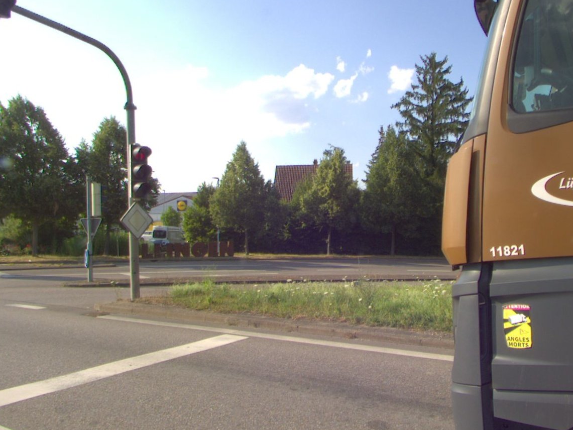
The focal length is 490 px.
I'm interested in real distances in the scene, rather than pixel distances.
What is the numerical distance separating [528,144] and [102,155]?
3368cm

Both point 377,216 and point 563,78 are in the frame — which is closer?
point 563,78

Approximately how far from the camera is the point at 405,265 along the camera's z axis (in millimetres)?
33593

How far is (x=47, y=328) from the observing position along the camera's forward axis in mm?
8505

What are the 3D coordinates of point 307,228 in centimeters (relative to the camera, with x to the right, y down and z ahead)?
(184, 111, 4201)

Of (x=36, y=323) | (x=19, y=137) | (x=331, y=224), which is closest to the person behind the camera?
(x=36, y=323)

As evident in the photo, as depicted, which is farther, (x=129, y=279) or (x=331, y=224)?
(x=331, y=224)

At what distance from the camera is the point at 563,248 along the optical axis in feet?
8.06

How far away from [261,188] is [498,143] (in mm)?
34010

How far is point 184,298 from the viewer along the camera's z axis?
34.5ft

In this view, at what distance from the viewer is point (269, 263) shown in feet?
106

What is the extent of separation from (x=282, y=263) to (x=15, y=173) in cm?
1683

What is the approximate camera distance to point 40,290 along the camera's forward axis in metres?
14.9

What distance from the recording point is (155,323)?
8.84 meters

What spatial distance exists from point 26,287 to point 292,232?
91.5 ft

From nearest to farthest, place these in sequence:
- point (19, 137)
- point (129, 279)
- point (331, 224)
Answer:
point (129, 279) → point (19, 137) → point (331, 224)

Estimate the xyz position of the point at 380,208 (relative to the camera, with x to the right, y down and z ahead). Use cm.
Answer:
(748, -44, 3878)

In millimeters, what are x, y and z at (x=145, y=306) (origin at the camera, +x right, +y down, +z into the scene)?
(-2867, 1801, 10134)

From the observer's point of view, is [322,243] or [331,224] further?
[322,243]

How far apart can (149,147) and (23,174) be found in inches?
921

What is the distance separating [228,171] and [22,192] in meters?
13.6

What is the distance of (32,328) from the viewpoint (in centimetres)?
855

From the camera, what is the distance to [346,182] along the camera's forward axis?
132 feet
